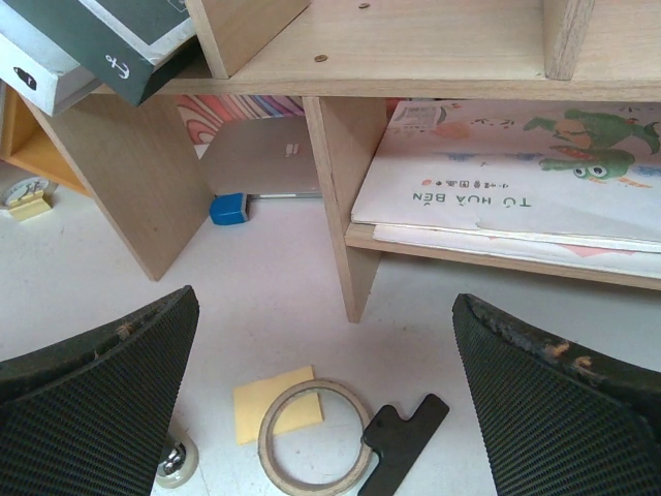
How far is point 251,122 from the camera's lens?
0.716 m

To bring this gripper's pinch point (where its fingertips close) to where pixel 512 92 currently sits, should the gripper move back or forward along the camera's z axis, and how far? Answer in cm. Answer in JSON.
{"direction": "forward", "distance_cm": 5.3}

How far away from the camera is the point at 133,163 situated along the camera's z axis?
1.412ft

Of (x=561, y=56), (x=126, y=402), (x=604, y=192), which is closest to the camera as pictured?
(x=126, y=402)

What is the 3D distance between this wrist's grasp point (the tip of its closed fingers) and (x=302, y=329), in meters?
0.275

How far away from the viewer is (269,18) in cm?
27.8

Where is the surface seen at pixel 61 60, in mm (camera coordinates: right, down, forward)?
(-148, -106, 223)

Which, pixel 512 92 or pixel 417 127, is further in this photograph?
pixel 417 127

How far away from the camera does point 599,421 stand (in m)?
0.070

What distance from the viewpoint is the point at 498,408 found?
112mm

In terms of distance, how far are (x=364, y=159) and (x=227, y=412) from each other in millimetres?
254

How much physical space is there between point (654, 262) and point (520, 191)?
95 mm

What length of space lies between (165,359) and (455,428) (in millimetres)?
280

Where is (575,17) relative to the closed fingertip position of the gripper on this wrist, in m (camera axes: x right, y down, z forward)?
(0.107, -0.118, 0.023)

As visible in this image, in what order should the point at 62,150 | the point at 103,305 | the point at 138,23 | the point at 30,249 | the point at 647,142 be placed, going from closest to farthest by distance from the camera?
1. the point at 138,23
2. the point at 647,142
3. the point at 62,150
4. the point at 103,305
5. the point at 30,249

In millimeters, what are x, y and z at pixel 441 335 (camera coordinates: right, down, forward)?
(107, 79, 389)

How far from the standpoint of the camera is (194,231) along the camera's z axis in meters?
0.541

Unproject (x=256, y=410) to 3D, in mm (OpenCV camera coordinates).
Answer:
(-64, 140, 360)

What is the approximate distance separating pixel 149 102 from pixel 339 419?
1.230 feet

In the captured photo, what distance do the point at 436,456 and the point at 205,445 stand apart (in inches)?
7.58

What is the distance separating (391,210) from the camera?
31.6 centimetres

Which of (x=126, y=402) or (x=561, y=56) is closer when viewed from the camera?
(x=126, y=402)

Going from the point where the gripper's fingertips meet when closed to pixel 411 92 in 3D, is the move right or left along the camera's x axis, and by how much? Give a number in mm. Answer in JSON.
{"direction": "right", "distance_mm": 46}

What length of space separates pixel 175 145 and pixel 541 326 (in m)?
0.442

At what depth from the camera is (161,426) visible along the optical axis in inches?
4.67

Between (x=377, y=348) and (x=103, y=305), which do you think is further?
(x=103, y=305)

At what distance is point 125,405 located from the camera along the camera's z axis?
97 millimetres
